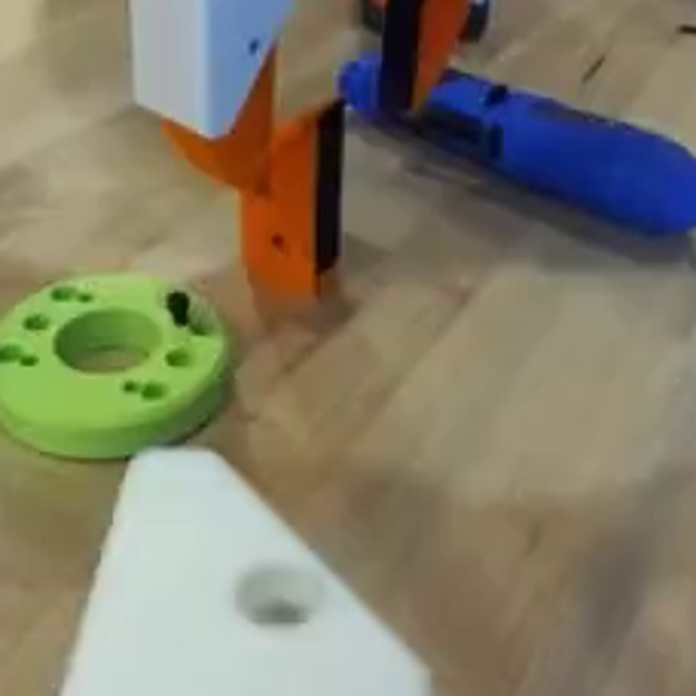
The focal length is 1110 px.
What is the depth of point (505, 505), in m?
0.388
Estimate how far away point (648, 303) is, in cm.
49.4
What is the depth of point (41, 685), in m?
0.318
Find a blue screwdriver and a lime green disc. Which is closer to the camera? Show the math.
Blue screwdriver: at (596, 163), depth: about 51.9 cm
Lime green disc: at (108, 352), depth: about 43.2 cm
Depths: 43.2 < 51.9
Closer to the camera: lime green disc
